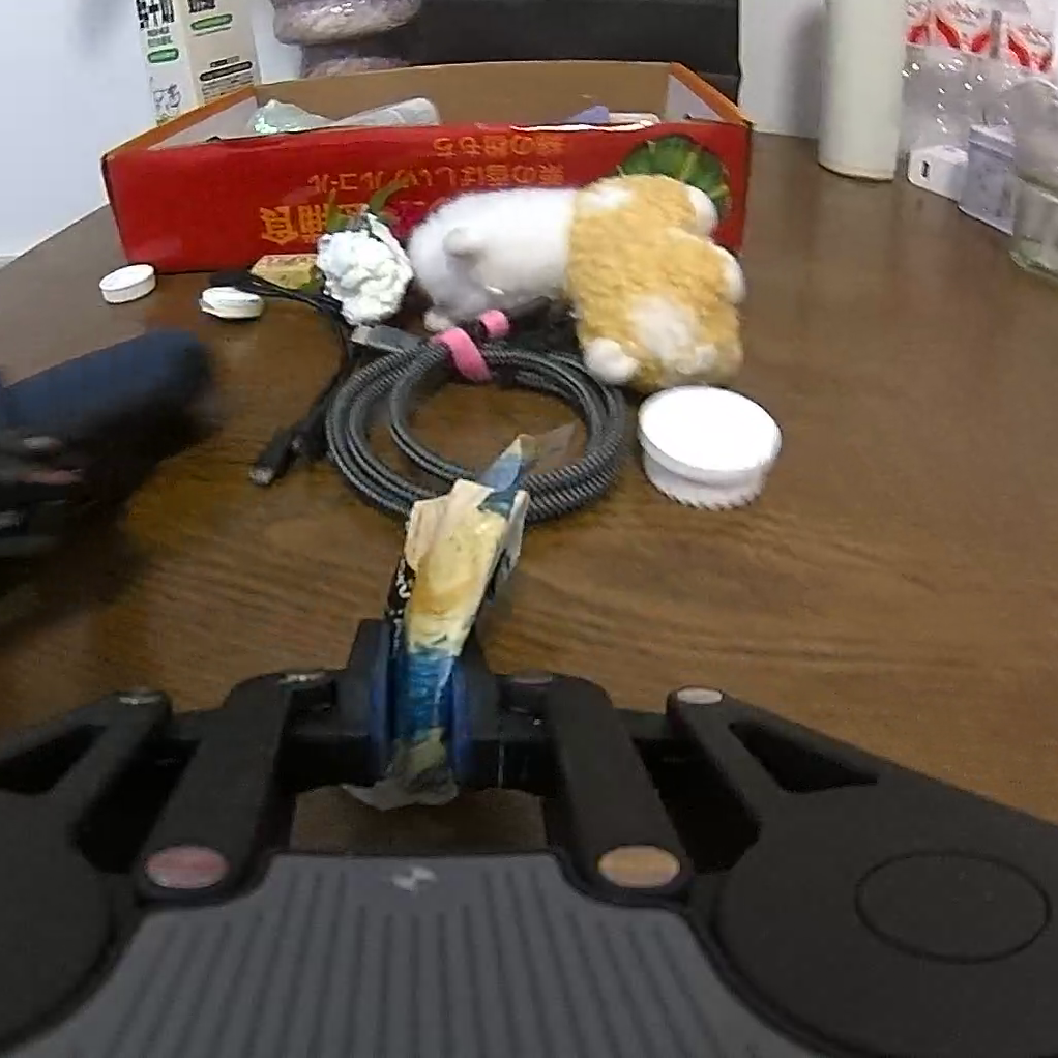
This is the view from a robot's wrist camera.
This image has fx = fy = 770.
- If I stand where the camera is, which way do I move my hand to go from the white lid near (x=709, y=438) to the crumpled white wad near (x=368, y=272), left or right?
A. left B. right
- A
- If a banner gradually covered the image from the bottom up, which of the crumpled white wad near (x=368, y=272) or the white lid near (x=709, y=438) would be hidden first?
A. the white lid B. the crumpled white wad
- A
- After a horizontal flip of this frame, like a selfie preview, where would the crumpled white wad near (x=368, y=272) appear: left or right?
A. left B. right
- B
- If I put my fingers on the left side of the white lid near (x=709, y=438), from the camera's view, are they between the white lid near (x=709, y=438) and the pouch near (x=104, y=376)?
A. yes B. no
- A
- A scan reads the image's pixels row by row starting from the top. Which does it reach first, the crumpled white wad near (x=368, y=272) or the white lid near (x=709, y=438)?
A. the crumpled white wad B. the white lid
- A
